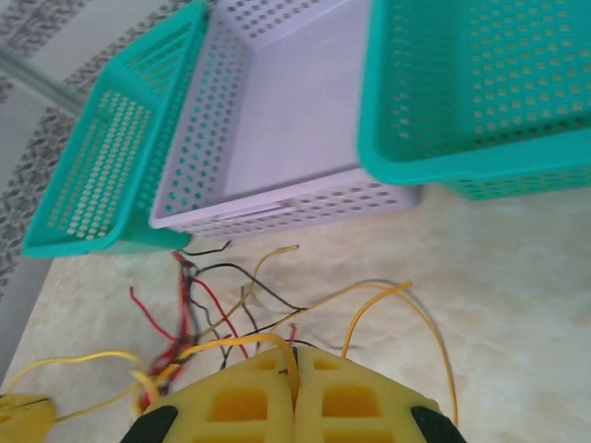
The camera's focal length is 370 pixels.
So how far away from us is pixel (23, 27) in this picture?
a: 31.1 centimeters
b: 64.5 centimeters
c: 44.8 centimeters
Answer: b
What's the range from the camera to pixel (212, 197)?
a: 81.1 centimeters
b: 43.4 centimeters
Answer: b
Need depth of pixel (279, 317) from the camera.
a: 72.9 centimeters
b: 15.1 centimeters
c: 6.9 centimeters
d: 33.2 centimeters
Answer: d
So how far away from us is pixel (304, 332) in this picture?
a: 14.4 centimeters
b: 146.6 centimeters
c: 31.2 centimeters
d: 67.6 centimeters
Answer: c
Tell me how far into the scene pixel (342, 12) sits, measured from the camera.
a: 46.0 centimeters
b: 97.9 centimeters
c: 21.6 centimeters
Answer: a
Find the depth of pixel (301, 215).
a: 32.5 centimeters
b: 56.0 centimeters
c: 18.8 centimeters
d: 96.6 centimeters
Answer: a
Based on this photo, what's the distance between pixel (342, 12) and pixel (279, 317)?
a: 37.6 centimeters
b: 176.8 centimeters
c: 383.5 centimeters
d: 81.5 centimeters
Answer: a
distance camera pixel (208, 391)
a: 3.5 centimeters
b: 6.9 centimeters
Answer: b
